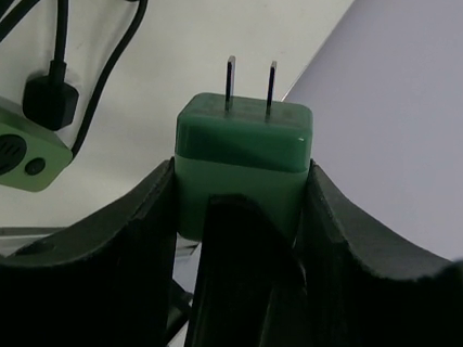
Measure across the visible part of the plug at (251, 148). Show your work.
Real size ≈ 4.0 cm
Edge pixels: (176, 148), (310, 148)
Size in the image = 310 - 176 = 134 px
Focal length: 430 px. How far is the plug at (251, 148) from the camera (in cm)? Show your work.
Depth = focal length · real size / size in the image = 430 · 4.0 / 134 = 12.8 cm
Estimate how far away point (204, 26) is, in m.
0.46
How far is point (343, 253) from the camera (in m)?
0.08
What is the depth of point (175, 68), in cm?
46.3
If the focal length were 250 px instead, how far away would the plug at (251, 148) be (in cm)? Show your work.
Depth = focal length · real size / size in the image = 250 · 4.0 / 134 = 7.5 cm
